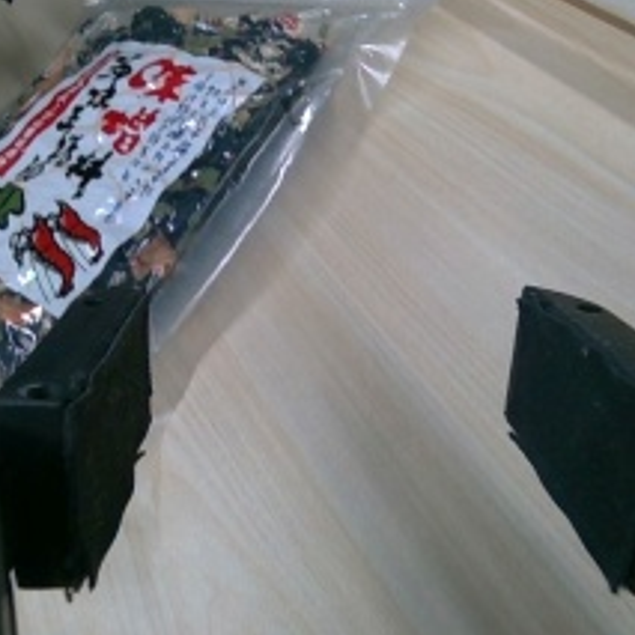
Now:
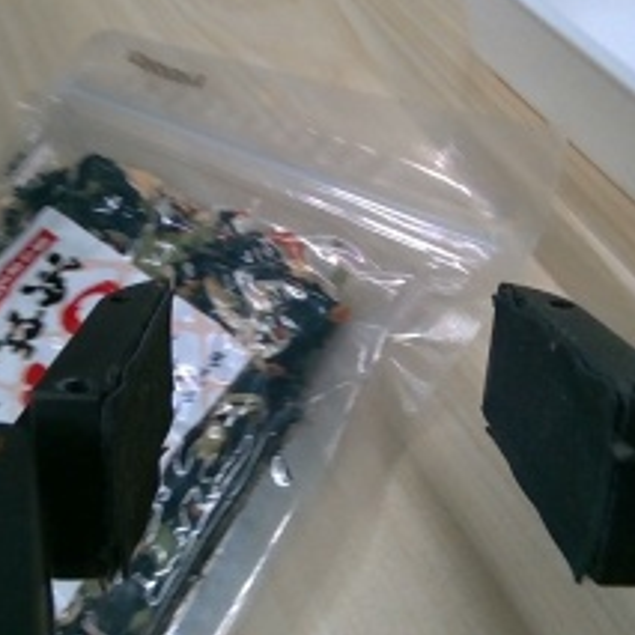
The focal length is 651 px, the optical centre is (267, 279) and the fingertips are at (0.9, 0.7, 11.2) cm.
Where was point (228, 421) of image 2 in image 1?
[251, 107]
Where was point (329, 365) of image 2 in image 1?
[318, 68]
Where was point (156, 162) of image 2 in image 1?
[191, 6]
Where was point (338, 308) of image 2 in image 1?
[323, 46]
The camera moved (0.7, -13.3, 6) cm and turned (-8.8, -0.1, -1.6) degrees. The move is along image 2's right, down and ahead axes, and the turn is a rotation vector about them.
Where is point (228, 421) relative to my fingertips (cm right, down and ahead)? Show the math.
In image 1: (251, 107)
Lens distortion: small
With the camera's turn undone = (251, 107) rotated by (8.8, 0.1, 1.6) degrees = (258, -6)
Parallax in y = -6 - 421 = -427 px
Pixels from centre = -6 - 279 = -285 px
Depth = (focal length * move down - pixels from centre * move ahead) / parallax = (651 * (-13.3) - (-285) * 6) / (-427) = (-8658.3 - (-1710)) / (-427) = -6948.3 / (-427) = 16.3 cm
Right of the camera = (x - centre x) * depth / focal length = (228 - 267) * 16.3 / 651 = -1.0 cm
Down from the camera = (y - centre y) * depth / focal length = (421 - 279) * 16.3 / 651 = 3.6 cm
From the fingertips = (right, down, depth) - fingertips = (-1.0, 3.6, 16.3) - (0.9, 0.7, 11.2) = (-1.9, 2.9, 5.1) cm
Would closing now pinch that exact spot? no
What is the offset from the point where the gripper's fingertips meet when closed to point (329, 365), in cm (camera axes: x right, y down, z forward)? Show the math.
In image 1: (318, 68)
Lens distortion: small
With the camera's turn undone = (318, 68) rotated by (8.8, 0.1, 1.6) degrees = (330, -48)
Parallax in y = -48 - 365 = -413 px
Pixels from centre = -48 - 279 = -327 px
Depth = (focal length * move down - pixels from centre * move ahead) / parallax = (651 * (-13.3) - (-327) * 6) / (-413) = (-8658.3 - (-1962)) / (-413) = -6696.3 / (-413) = 16.2 cm
Right of the camera = (x - centre x) * depth / focal length = (329 - 267) * 16.2 / 651 = 1.5 cm
Down from the camera = (y - centre y) * depth / focal length = (365 - 279) * 16.2 / 651 = 2.1 cm
From the fingertips = (right, down, depth) - fingertips = (1.5, 2.1, 16.2) - (0.9, 0.7, 11.2) = (0.6, 1.4, 5.0) cm
Would closing now pinch that exact spot? no
